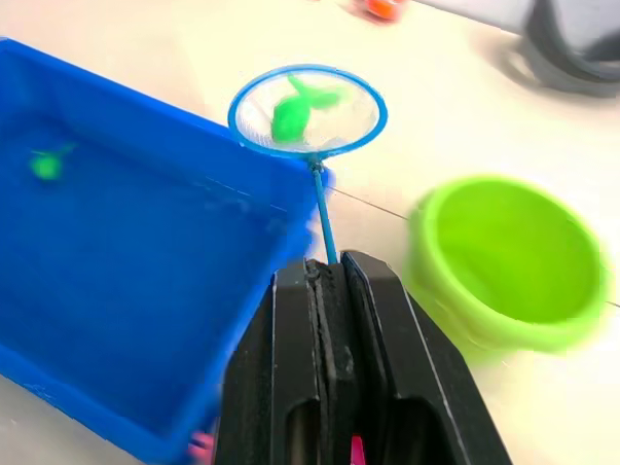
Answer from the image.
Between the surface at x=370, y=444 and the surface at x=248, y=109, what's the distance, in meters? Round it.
0.16 meters
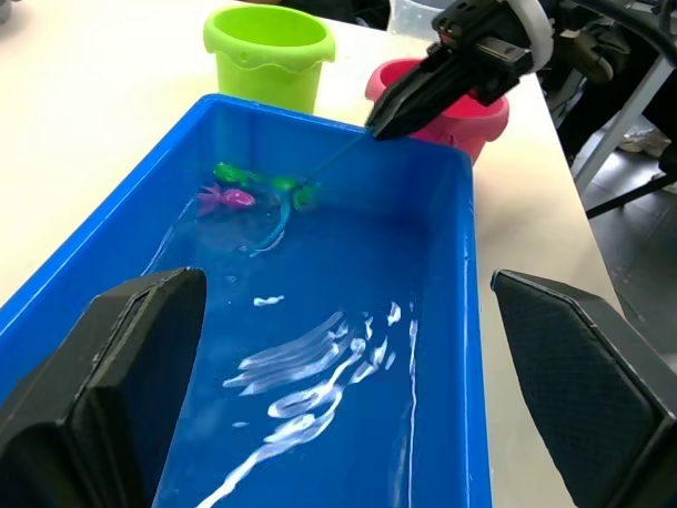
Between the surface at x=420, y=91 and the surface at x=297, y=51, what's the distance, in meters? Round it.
0.10 meters
